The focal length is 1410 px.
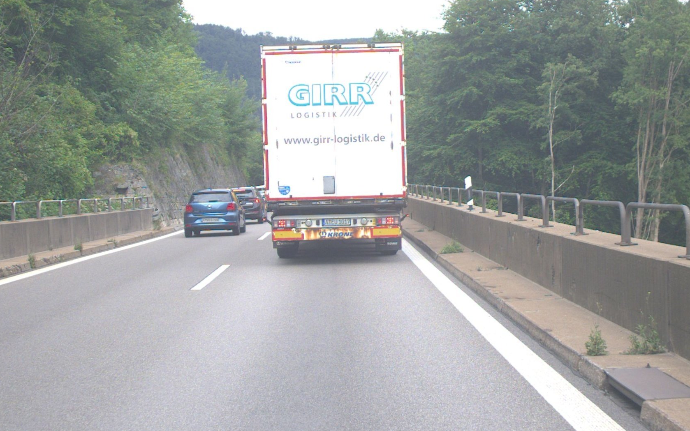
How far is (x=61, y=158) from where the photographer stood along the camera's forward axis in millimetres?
48050

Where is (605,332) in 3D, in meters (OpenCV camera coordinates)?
(2.32, 1.04, 12.58)

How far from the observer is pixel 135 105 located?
56180 millimetres

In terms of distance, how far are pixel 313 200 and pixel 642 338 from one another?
1307 cm

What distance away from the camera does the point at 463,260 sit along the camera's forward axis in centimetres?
2350

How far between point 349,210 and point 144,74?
30.6 meters

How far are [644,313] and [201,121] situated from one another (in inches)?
2321

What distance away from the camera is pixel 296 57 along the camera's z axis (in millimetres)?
24344

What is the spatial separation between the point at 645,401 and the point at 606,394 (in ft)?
3.24

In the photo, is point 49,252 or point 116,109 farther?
point 116,109

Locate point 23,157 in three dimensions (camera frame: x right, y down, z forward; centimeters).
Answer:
(-926, -165, 4052)

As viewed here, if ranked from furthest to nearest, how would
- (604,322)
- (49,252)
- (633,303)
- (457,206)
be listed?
(457,206)
(49,252)
(604,322)
(633,303)

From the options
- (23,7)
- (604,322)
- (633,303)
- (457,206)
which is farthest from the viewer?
(23,7)

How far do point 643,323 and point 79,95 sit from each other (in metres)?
44.7

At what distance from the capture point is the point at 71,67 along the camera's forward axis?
182ft

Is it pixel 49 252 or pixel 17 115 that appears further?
pixel 17 115

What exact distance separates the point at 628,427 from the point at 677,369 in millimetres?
1626

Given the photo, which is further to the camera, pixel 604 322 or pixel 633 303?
pixel 604 322

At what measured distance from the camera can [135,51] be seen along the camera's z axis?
186ft

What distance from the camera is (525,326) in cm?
1454

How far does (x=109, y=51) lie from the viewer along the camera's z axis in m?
59.6

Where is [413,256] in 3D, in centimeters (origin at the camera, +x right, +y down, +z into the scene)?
(133, 78, 2713)

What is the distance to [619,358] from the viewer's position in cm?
1083
